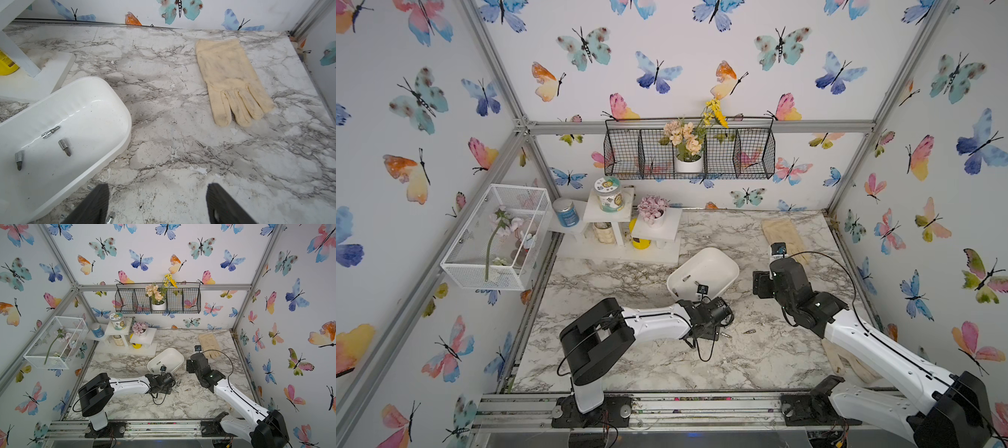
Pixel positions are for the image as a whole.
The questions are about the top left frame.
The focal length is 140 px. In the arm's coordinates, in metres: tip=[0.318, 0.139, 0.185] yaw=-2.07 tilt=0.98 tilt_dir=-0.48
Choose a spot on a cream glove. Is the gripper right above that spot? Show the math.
Cream glove: at (233, 81)
Spot straight below the gripper: (156, 196)
Offset right in the picture ≈ 0.182 m
Offset up in the picture ≈ 0.226 m
Picture right, in the arm's axes = (cos(yaw), sin(yaw)) = (cos(-2.07), sin(-2.07)) = (-0.479, -0.878)
Picture up, in the arm's axes = (-sin(yaw), cos(yaw)) = (0.878, -0.479)
Move = offset right · picture right + offset up · picture up = 0.182 · (-0.479, -0.878) + 0.226 · (0.878, -0.479) = (0.111, -0.268) m
New position = tip + move = (0.318, 0.139) + (0.111, -0.268) = (0.429, -0.129) m
Distance to move = √(0.111² + (-0.268)²) = 0.290 m
Lined up (within 0.02 m)? 0.290 ≥ 0.02, so no
